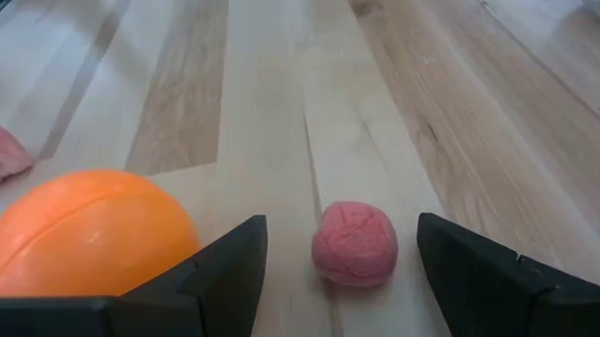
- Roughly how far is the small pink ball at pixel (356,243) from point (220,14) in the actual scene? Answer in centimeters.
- Straight line: 22.0cm.
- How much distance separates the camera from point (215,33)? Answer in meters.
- It's about 0.231m away.
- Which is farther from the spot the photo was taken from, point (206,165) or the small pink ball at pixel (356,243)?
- Point (206,165), it's more distant.
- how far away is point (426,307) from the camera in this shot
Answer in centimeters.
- The depth is 9.7cm.
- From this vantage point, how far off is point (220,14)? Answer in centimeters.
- The camera is 24.8cm from point (220,14).
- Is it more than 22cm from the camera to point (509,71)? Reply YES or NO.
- NO
